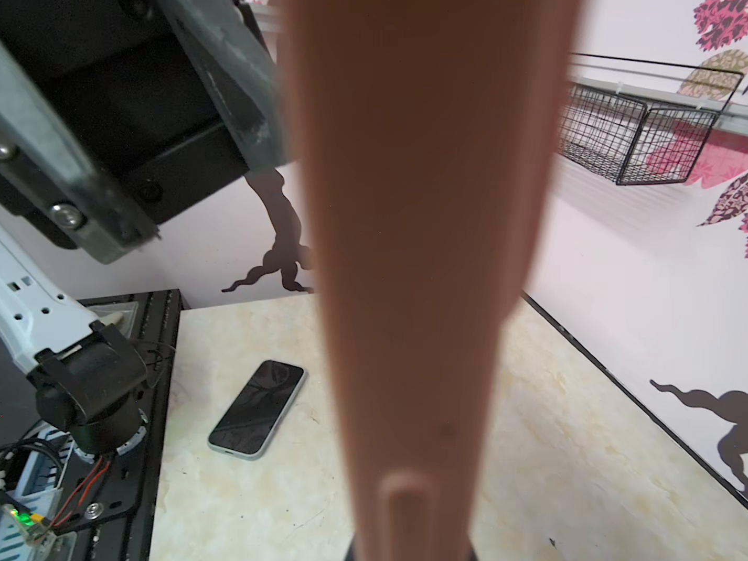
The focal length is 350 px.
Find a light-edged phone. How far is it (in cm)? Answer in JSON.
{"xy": [243, 432], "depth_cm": 46.0}
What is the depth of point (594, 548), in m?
0.41
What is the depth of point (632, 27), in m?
0.58
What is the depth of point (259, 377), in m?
0.53
